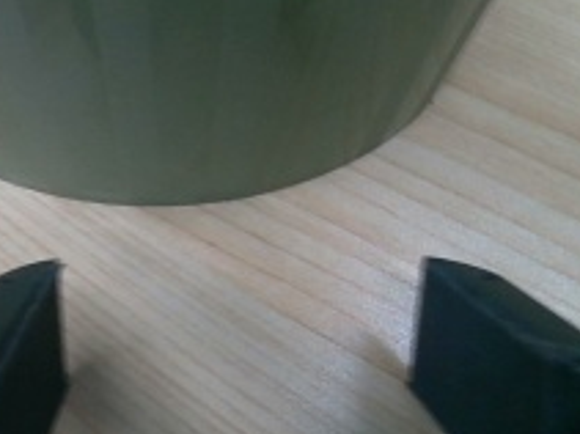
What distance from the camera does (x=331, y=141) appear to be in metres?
0.126

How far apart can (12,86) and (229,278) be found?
0.054m

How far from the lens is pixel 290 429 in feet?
0.337

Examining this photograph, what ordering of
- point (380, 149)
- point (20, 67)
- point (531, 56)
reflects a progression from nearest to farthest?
point (20, 67) < point (380, 149) < point (531, 56)

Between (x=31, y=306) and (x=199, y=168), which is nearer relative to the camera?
(x=31, y=306)

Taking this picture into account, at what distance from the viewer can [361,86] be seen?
0.379 feet

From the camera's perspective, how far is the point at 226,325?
0.112 m

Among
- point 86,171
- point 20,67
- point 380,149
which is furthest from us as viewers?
point 380,149

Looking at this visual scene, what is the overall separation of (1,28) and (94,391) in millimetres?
63

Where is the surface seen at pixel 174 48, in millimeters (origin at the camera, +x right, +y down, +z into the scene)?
(-18, -26, 92)

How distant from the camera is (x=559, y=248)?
0.436 feet

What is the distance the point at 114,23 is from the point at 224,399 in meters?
0.065

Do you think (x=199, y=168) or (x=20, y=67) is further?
(x=199, y=168)

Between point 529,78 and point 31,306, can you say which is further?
point 529,78

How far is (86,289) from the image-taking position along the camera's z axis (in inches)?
4.42

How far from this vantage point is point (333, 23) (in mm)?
97

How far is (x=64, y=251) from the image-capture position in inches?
4.60

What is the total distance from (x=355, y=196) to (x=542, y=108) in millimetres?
55

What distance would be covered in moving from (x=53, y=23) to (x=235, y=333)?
0.062 m

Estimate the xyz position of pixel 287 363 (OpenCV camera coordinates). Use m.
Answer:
(-0.001, 0.027, 0.110)

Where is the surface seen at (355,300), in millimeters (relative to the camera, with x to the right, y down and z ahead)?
(12, 16, 119)

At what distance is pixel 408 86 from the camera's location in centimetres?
12.7
